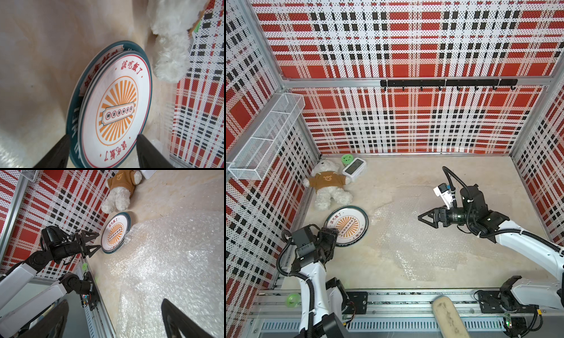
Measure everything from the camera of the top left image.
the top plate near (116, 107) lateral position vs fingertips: 2.3cm right
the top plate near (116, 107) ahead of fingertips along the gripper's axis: 6.6cm
